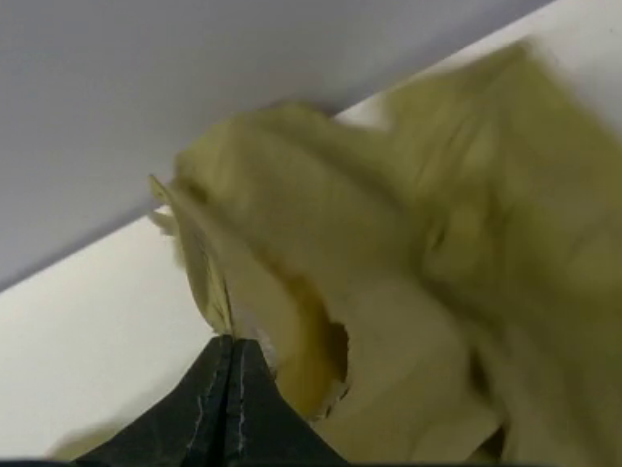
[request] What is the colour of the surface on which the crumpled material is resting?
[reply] White
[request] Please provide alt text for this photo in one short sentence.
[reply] A dark gripper is positioned at a crumpled, yellowish-brown sheet of material on a white surface.
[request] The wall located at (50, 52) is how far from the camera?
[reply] Seen from the camera, the wall located at (50, 52) lies at a depth of 28.2 cm.
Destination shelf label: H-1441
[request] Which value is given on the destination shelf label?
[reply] H-1441
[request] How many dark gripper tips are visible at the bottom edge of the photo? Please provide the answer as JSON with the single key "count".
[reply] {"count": 1}
